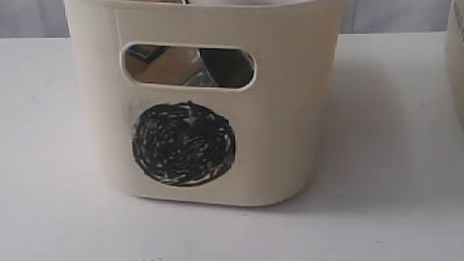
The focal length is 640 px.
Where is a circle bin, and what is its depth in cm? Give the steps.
Position in the image: (177, 142)
Opposite edges: (76, 61), (332, 61)
Size in the image = 332 − 76 = 256 px
Physical size ≈ 15.5 cm
Distance from the camera = focal length × physical size ÷ size in the image = 640 × 15.5 ÷ 256 = 38.8 cm
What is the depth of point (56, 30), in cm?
76.1
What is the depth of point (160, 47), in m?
0.391
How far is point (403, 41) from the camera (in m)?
0.684
